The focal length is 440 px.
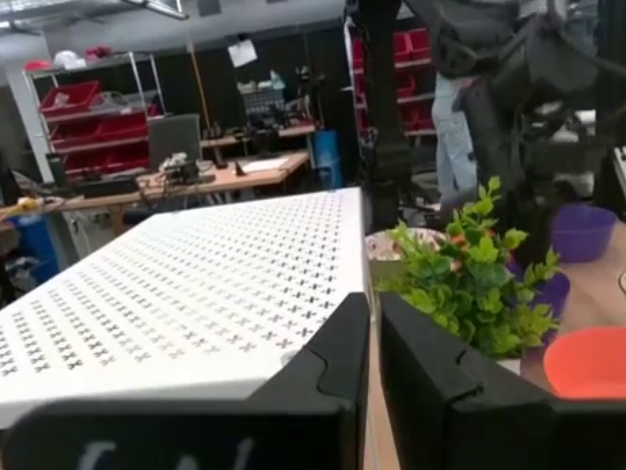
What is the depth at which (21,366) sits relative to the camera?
8.47 inches

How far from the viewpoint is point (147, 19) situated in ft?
14.436

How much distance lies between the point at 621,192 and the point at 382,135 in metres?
0.406

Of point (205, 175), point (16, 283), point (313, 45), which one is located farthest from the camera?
point (313, 45)

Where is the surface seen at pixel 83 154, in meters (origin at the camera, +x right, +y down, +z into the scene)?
(-2.229, -0.786, 4.380)

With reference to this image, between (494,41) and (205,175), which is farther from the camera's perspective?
(205,175)

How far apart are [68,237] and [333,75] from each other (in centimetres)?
275.9

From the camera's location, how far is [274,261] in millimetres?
293

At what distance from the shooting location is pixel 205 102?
4.446m

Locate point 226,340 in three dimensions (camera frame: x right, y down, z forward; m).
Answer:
(-0.040, 0.049, 0.206)

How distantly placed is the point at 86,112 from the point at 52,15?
100.0 centimetres

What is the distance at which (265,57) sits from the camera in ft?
14.331

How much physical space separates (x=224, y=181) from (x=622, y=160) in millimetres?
1764

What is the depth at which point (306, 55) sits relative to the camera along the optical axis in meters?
4.343

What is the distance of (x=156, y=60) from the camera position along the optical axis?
4436 mm

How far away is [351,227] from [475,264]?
0.101 m

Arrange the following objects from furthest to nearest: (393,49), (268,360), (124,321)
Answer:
(393,49) → (124,321) → (268,360)

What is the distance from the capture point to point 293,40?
14.227 feet

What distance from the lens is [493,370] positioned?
64 millimetres

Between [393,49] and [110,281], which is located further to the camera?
[393,49]

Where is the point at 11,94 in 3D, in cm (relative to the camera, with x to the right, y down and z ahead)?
(-300.0, -140.1, 451.1)

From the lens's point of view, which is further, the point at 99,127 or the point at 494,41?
the point at 99,127

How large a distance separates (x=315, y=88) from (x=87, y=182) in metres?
2.518
